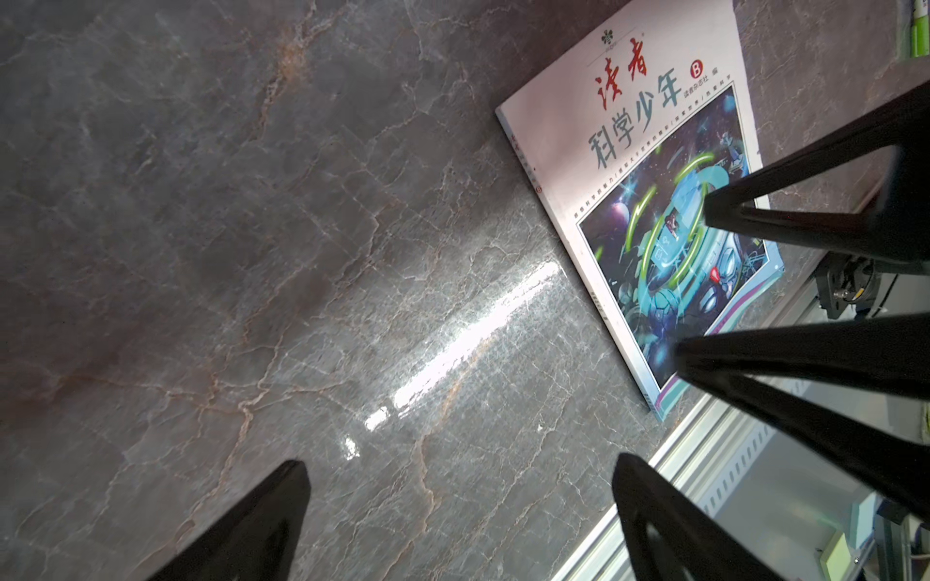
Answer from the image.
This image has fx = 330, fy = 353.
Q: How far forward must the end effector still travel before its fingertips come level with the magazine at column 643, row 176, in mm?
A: 180 millimetres
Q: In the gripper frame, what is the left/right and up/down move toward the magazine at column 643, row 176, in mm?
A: 130 millimetres to the right, then 49 millimetres up
